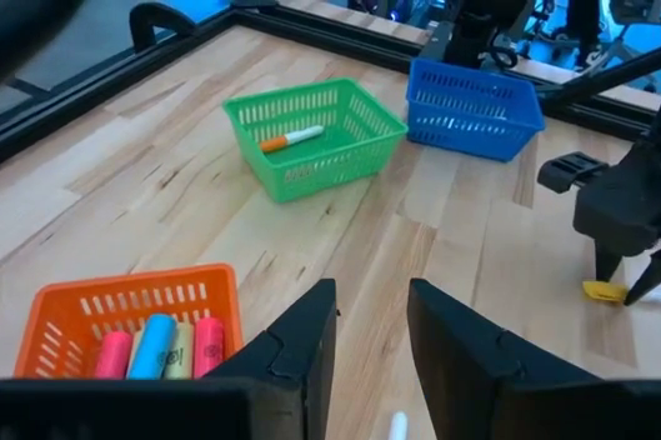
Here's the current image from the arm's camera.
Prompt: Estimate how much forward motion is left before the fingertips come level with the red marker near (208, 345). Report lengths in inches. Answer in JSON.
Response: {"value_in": 4.8}

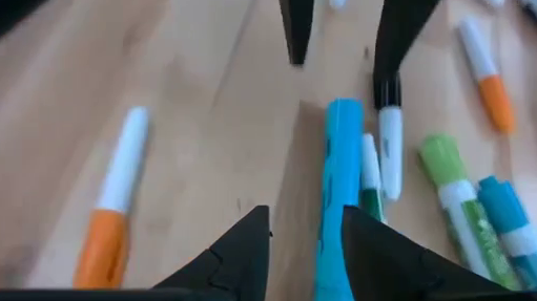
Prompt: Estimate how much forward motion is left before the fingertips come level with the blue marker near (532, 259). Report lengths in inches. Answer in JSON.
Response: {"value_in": 1.7}

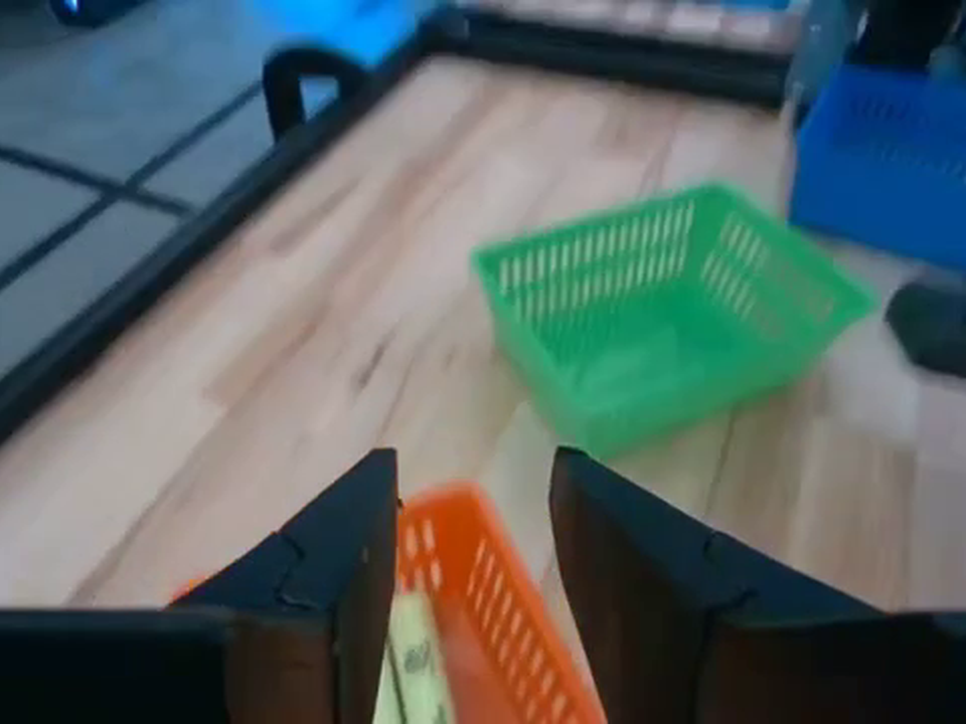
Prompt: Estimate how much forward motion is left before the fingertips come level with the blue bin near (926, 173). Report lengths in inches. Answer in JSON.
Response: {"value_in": 10.3}

